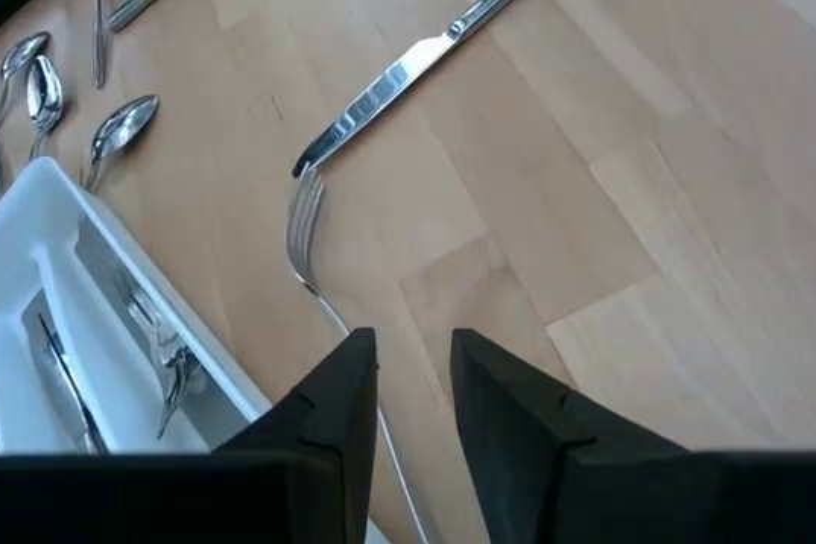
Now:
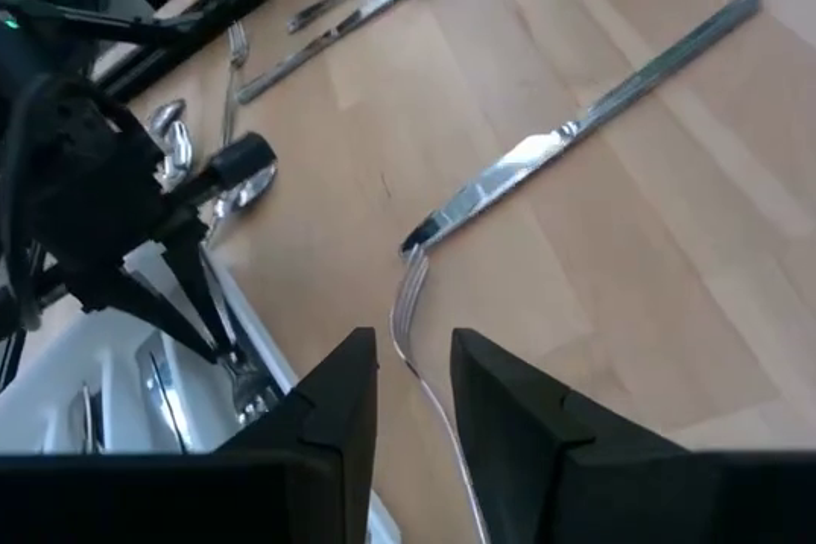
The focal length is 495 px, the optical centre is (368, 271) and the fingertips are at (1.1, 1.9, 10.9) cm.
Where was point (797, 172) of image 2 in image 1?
[671, 52]
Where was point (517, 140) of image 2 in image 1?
[408, 46]
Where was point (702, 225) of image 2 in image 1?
[586, 113]
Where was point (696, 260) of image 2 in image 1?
[581, 148]
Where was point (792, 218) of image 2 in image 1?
[668, 98]
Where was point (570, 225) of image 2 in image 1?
[463, 126]
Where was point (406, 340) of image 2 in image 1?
[305, 261]
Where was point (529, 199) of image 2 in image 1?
[422, 105]
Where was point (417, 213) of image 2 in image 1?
[309, 131]
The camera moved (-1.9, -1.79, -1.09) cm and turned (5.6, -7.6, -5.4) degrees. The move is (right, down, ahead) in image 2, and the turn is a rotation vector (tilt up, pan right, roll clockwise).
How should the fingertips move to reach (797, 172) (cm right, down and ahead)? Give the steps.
Match in image 1: (671, 52)
Lens distortion: small
Without the rotation = (671, 52) rotated by (-5.6, 7.6, 5.4) degrees = (775, 123)
Shift in y = 123 − 172 = -49 px
Pixels from centre = 123 − 271 = -148 px
Depth = (focal length × move down − pixels from centre × move ahead) ÷ shift = (495 × (-1.79) − (-148) × (-1.09)) ÷ (-49) = (-886.05 − 161.32) ÷ (-49) = -1047.37 ÷ (-49) = 21.4 cm
Right of the camera ≈ 18.8 cm
Down from the camera ≈ -4.3 cm
From the fingertips = (right, down, depth) − fingertips = (18.8, -4.3, 21.4) − (1.1, 1.9, 10.9) = (17.7, -6.2, 10.5) cm
Between the fingers? no
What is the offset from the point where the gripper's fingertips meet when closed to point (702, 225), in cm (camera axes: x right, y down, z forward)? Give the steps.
Match in image 1: (586, 113)
Lens distortion: small
Without the rotation = (586, 113) rotated by (-5.6, 7.6, 5.4) degrees = (676, 181)
Shift in y = 181 − 225 = -44 px
Pixels from centre = 181 − 271 = -90 px
Depth = (focal length × move down − pixels from centre × move ahead) ÷ shift = (495 × (-1.79) − (-90) × (-1.09)) ÷ (-44) = (-886.05 − 98.1) ÷ (-44) = -984.15 ÷ (-44) = 22.4 cm
Right of the camera ≈ 15.3 cm
Down from the camera ≈ -2.1 cm
From the fingertips = (right, down, depth) − fingertips = (15.3, -2.1, 22.4) − (1.1, 1.9, 10.9) = (14.2, -4.0, 11.5) cm
Between the fingers? no
